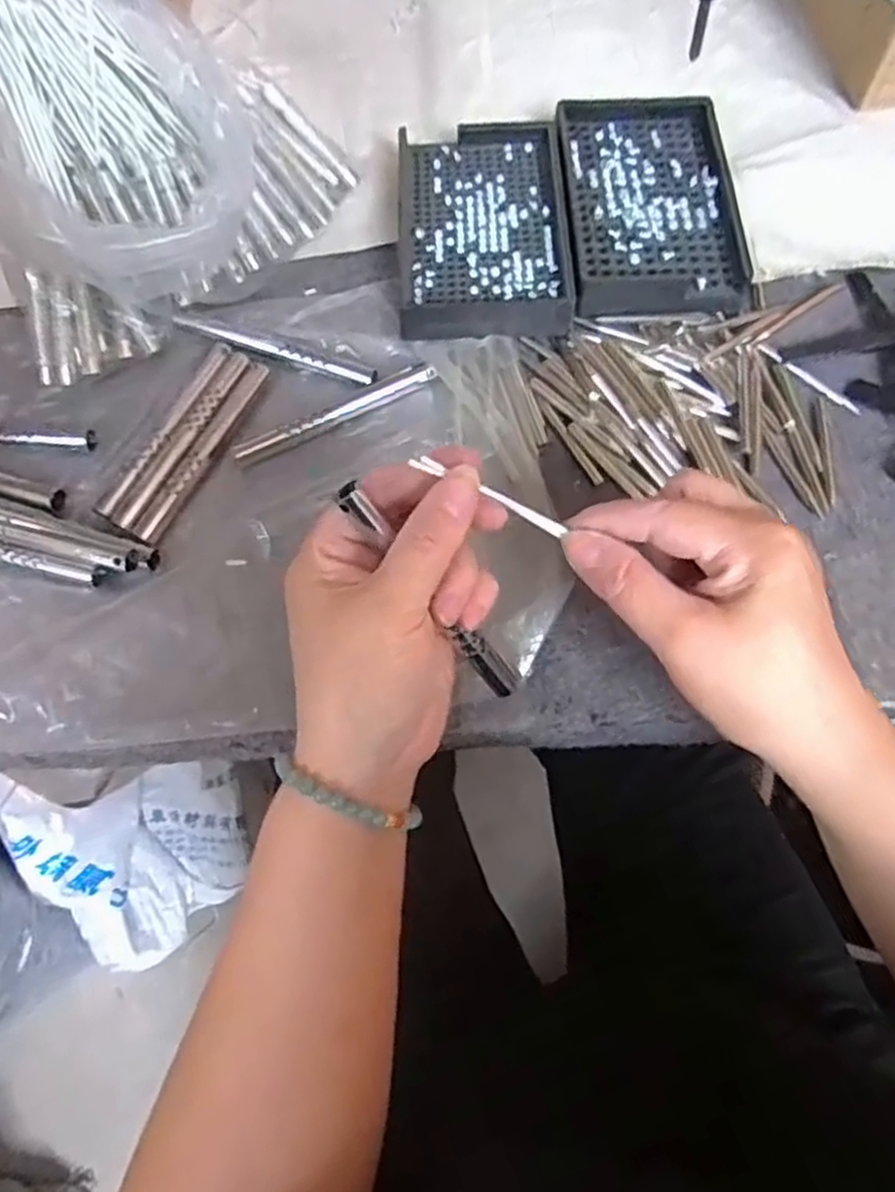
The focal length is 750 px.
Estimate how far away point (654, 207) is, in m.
0.398
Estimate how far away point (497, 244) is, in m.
0.392
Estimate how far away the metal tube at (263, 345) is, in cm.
38.5
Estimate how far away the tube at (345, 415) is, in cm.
37.7
